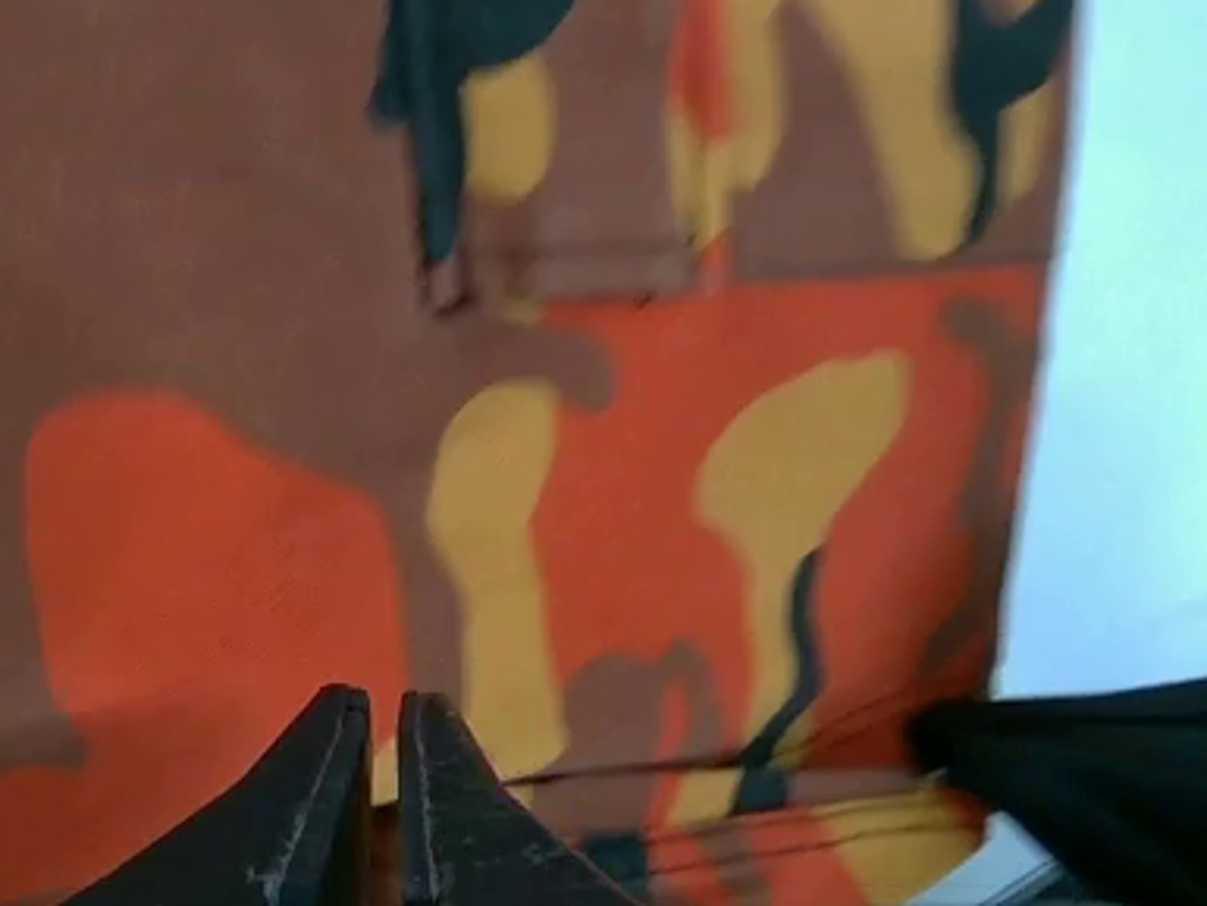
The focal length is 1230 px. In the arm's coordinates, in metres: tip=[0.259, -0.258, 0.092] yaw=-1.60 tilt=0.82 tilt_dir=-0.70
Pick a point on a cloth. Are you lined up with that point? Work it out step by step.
Cloth: at (67, 286)
Spot straight below the gripper: (221, 618)
Gap right in the picture: about -0.015 m
Gap up in the picture: about 0.050 m
Picture right, in the arm's axes = (cos(yaw), sin(yaw)) = (cos(-1.60), sin(-1.60)) = (-0.029, -1.000)
Picture up, in the arm's axes = (-sin(yaw), cos(yaw)) = (1.000, -0.029)
Move = gap right * picture right + gap up * picture up = -0.015 * (-0.029, -1.000) + 0.050 * (1.000, -0.029) = (0.050, 0.014) m
New position = tip + move = (0.259, -0.258) + (0.050, 0.014) = (0.309, -0.244) m
Distance to move = sqrt(0.050^2 + 0.014^2) = 0.052 m
Lined up (within 0.02 m)? 0.052 >= 0.02, so no
